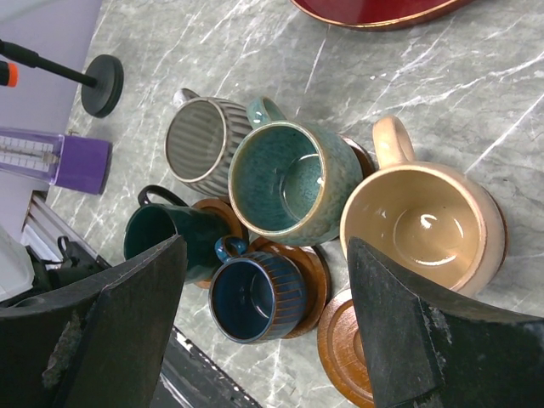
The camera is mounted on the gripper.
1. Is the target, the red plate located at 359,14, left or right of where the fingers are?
Right
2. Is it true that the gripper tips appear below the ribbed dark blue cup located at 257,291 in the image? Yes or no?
No
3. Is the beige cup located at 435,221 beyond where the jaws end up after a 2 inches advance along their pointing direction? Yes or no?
Yes
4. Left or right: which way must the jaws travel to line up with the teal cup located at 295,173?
Right
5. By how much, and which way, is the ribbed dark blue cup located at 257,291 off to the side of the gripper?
Left by 1.7 centimetres
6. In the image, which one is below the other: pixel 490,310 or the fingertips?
Pixel 490,310
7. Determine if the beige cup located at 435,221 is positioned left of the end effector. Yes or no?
No
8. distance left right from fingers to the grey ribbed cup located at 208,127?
Left by 7.4 centimetres
